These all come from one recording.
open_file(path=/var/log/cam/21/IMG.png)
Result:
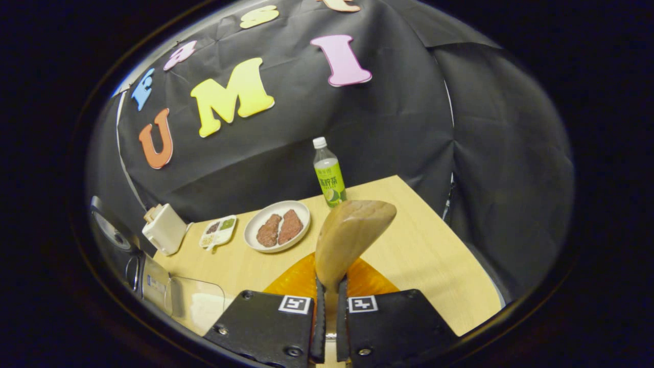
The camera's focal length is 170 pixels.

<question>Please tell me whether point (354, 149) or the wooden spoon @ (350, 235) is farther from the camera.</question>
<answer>Point (354, 149).</answer>
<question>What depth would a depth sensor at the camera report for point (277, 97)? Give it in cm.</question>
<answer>49.2cm.</answer>
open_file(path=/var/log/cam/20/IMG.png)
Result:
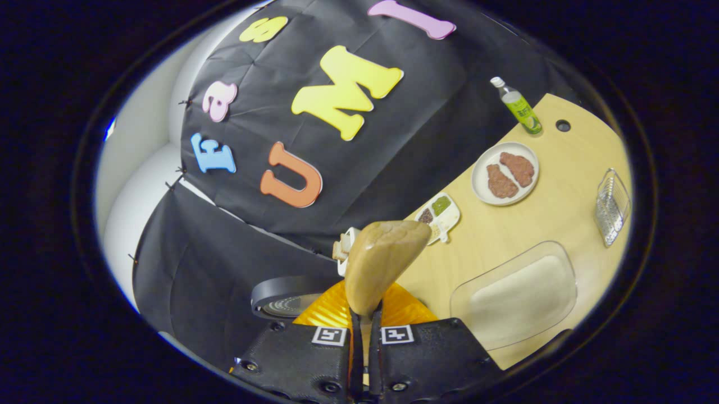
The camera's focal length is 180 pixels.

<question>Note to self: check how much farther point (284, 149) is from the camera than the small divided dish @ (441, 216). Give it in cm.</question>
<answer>13.8cm.</answer>
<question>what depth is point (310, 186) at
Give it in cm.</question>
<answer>75.6cm.</answer>
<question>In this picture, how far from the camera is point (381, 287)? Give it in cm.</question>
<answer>8.3cm.</answer>
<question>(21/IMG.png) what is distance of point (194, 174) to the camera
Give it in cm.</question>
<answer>55.6cm.</answer>
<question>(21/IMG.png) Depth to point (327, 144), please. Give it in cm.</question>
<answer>58.7cm.</answer>
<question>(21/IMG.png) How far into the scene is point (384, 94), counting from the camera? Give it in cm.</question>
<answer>50.5cm.</answer>
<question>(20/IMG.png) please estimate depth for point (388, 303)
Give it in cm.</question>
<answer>9.5cm.</answer>
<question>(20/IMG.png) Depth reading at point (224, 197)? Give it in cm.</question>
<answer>74.5cm.</answer>
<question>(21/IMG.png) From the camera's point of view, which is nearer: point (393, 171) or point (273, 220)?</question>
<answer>Point (273, 220).</answer>
